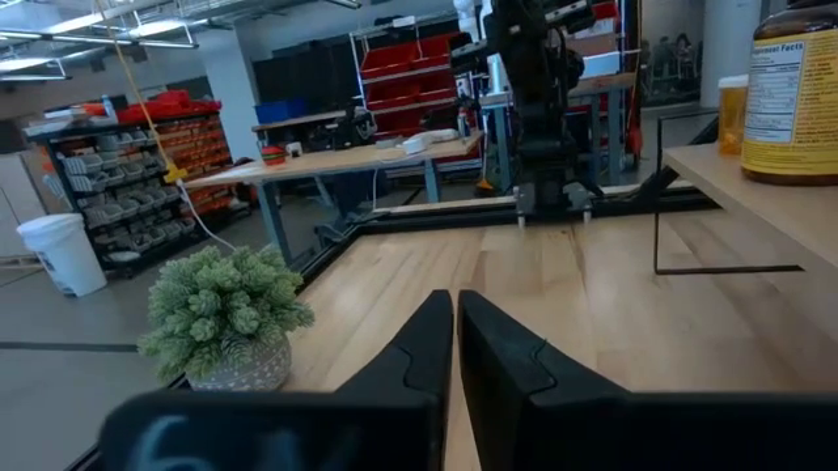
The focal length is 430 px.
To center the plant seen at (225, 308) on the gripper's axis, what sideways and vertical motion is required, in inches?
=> 7.0 in left / 4.8 in down
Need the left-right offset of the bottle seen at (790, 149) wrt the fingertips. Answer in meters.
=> 0.242 m right
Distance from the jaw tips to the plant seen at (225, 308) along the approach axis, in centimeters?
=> about 22.0 cm
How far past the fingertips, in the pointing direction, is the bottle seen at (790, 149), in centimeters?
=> about 19.6 cm
